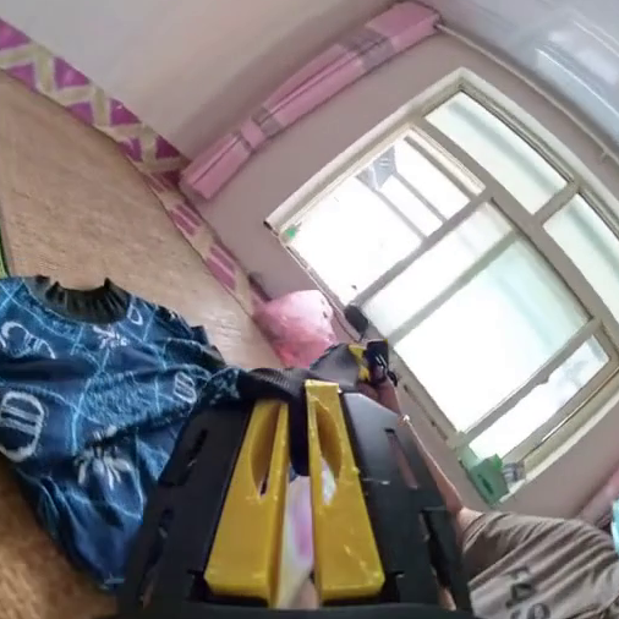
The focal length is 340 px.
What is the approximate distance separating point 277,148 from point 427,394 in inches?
80.07

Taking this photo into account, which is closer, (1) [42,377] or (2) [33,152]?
(1) [42,377]

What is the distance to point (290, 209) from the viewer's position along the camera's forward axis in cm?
247.1

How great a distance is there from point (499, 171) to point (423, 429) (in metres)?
1.938

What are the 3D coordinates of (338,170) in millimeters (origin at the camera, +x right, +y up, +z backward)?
(210, 1029, -2477)

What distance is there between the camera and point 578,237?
6.707 feet

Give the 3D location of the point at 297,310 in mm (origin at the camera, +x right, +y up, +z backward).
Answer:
(-53, 0, -1591)

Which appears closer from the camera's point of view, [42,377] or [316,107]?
[42,377]

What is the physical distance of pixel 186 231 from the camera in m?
1.774

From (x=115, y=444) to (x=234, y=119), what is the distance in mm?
2736

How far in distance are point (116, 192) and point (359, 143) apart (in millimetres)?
1732

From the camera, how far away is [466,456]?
191.6 centimetres

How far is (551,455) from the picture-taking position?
70.91 inches

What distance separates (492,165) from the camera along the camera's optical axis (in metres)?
2.304

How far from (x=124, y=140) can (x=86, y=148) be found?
2.596ft

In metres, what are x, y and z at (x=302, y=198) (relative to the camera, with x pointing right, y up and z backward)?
(-0.046, 0.804, -2.465)

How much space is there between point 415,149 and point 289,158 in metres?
0.935

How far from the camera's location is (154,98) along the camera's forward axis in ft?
6.517

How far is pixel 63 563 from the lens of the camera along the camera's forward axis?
21.7 centimetres

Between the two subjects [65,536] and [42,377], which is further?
[42,377]

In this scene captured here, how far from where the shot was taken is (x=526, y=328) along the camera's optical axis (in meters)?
2.053

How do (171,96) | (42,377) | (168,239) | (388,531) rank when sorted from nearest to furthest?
(388,531) < (42,377) < (168,239) < (171,96)

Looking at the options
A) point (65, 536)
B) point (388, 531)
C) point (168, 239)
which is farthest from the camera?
point (168, 239)
